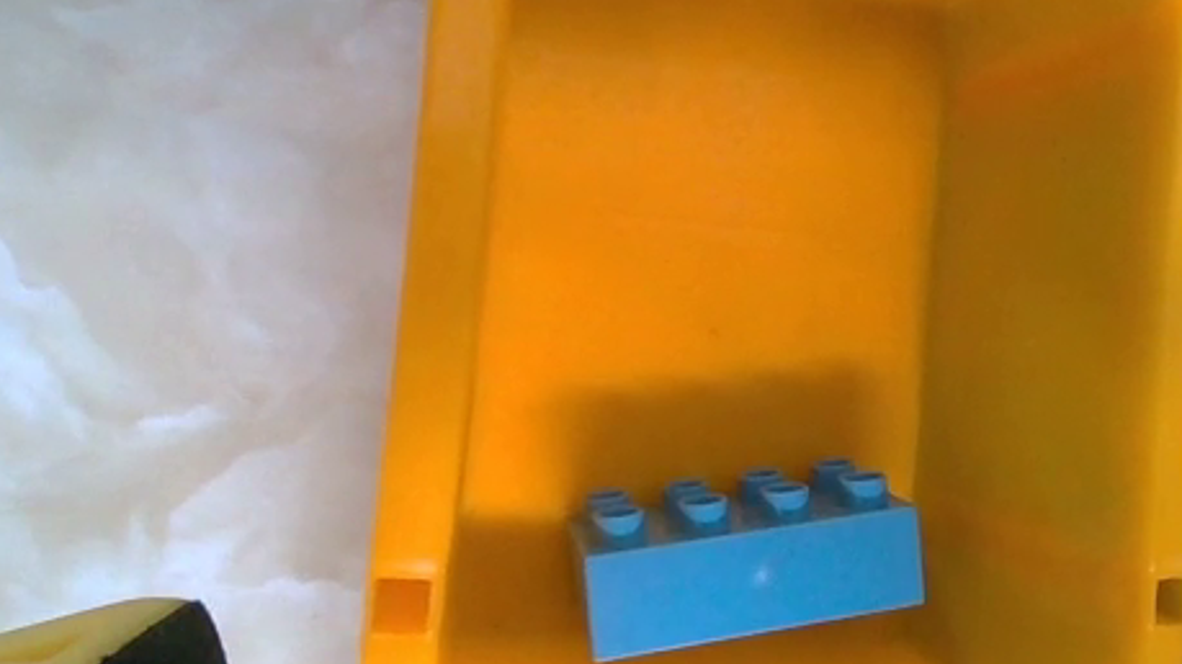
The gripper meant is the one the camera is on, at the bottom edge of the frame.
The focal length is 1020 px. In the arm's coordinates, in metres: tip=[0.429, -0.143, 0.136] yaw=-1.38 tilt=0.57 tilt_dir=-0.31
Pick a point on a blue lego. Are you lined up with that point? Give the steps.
Blue lego: at (701, 570)
Going straight down, the gripper lands at: (549, 479)
Gap right in the image ≈ 0.023 m
Gap up in the image ≈ -0.013 m
Image right, in the arm's axes = (cos(yaw), sin(yaw)) = (cos(-1.38), sin(-1.38)) = (0.190, -0.982)
Image up, in the arm's axes = (-sin(yaw), cos(yaw)) = (0.982, 0.190)
Move = gap right · image right + gap up · image up = 0.023 · (0.190, -0.982) + (-0.013) · (0.982, 0.190) = (-0.008, -0.025) m
Goal = tip + move = (0.429, -0.143) + (-0.008, -0.025) = (0.421, -0.168) m
Distance to move = √((-0.008)² + (-0.025)²) = 0.026 m
Lined up (within 0.02 m)? 0.026 ≥ 0.02, so no
